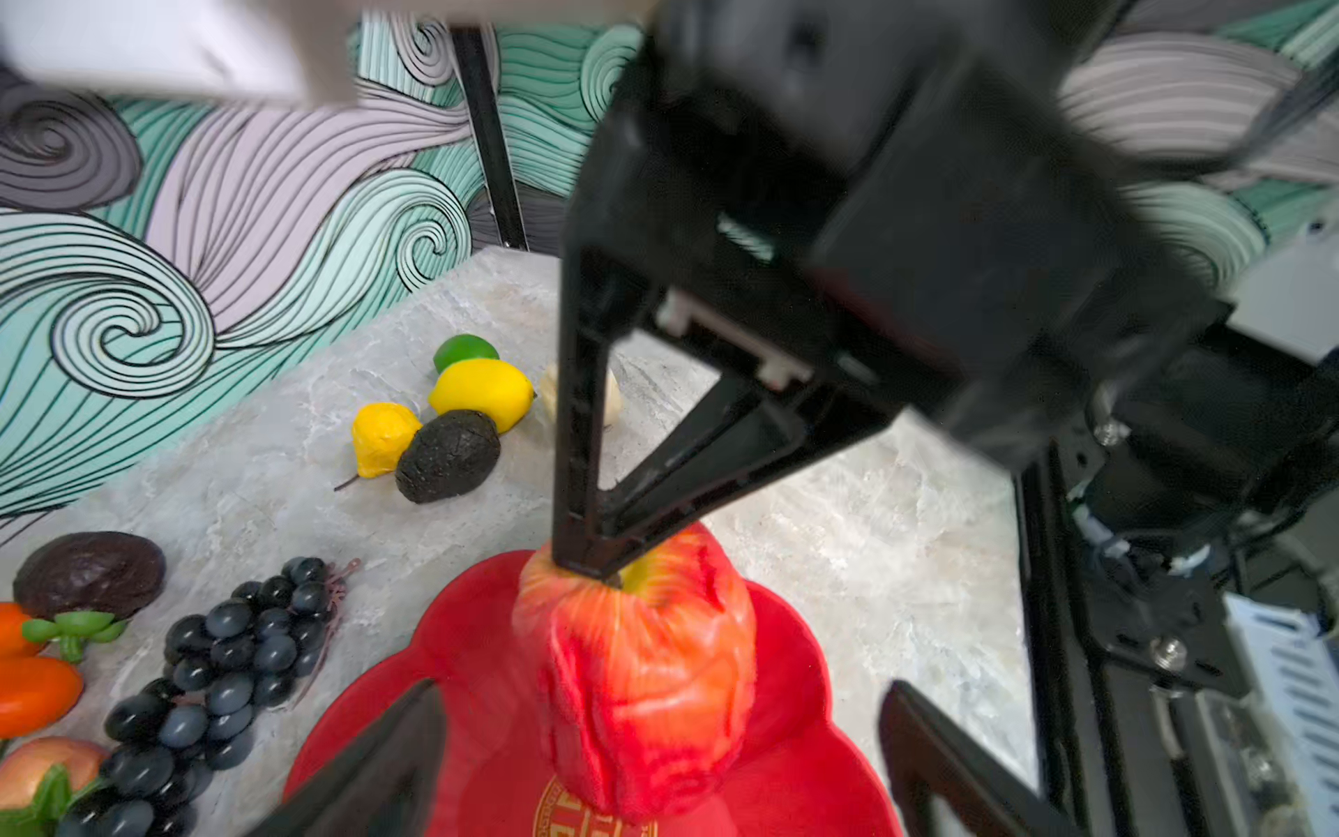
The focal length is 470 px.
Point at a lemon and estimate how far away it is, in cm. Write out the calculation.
Pixel: (485, 385)
Edges: (439, 376), (529, 406)
Size in the image = sqrt((529 - 439)^2 + (406 - 376)^2) = 95 px
Physical size ≈ 7.9 cm
Distance = focal length * physical size / size in the image = 470 * 7.9 / 95 = 39.1 cm
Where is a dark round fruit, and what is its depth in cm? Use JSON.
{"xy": [230, 617], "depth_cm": 24.9}
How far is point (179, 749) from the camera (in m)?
0.227
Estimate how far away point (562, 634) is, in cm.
10.7
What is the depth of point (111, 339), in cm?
42.0
